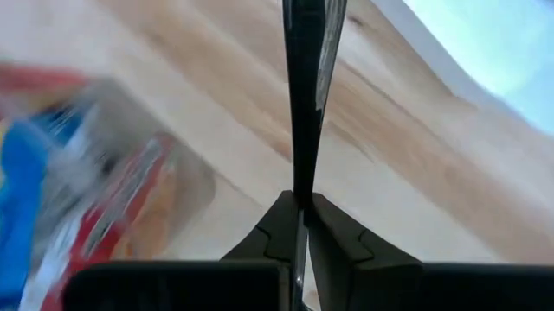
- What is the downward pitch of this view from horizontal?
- Around 72°
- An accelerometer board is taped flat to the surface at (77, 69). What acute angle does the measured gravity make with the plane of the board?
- Around 90°
